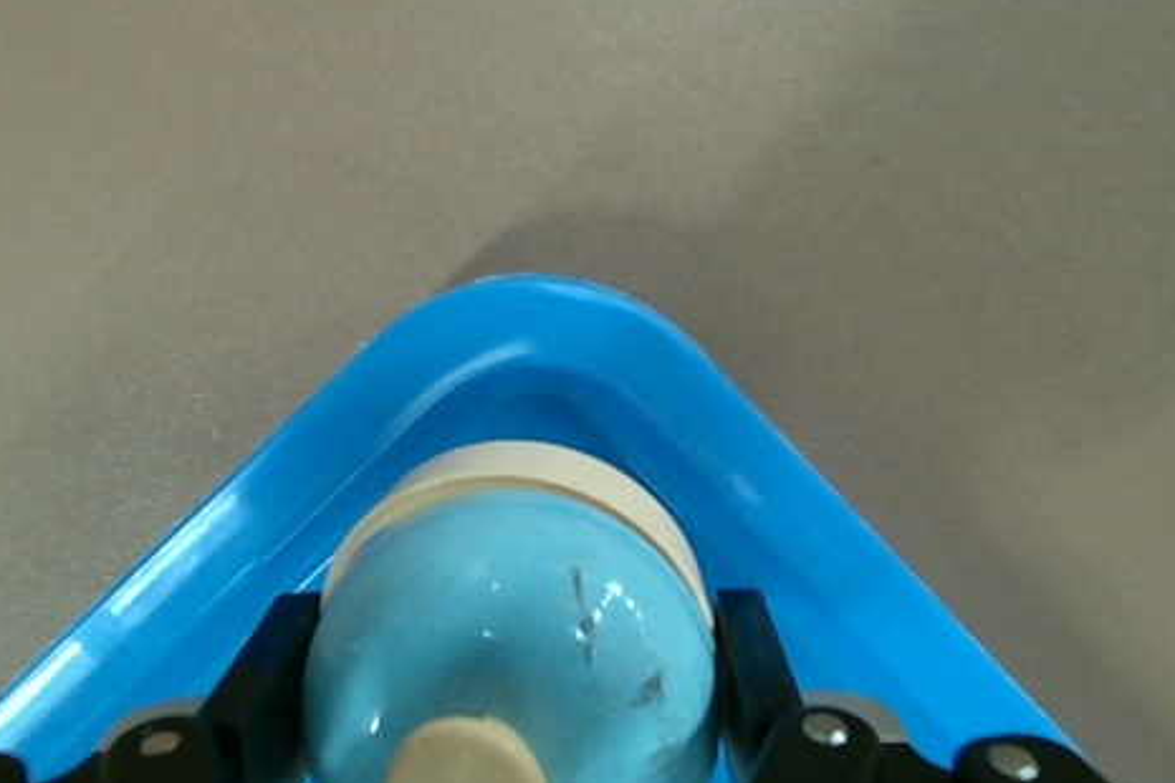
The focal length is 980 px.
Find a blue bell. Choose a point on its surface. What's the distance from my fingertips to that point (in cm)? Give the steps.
Where the fingertips would meet: pixel (517, 632), depth ≈ 16.4 cm
Blue bell: pixel (509, 678), depth ≈ 11.9 cm
Forward = object depth - fingertip depth = 11.9 - 16.4 = -4.5 cm
Right of the fingertips ≈ 0.2 cm
Down from the fingertips ≈ -1.1 cm
Straight-line distance = sqrt(forward^2 + right^2 + down^2) = sqrt((-4.5)^2 + 0.2^2 + (-1.1)^2) = 4.6 cm
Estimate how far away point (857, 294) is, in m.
0.190
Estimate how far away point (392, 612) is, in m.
0.124
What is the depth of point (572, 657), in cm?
12.0
